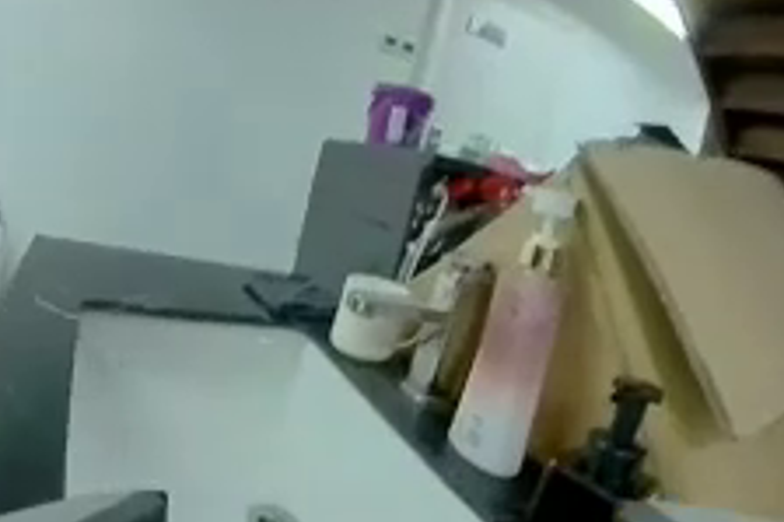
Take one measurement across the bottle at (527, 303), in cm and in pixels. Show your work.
Real size ≈ 25.2 cm
Opposite edges: (480, 468), (559, 192)
Size in pixels = √((559 - 480)² + (468 - 192)²) = 287 px
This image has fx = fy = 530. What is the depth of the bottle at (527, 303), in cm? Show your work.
Distance = focal length · real size / size in pixels = 530 · 25.2 / 287 = 46.5 cm
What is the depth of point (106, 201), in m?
2.191
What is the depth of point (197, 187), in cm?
236.0
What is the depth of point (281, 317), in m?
0.728
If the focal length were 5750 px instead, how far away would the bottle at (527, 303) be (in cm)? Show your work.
Distance = focal length · real size / size in pixels = 5750 · 25.2 / 287 = 504.9 cm
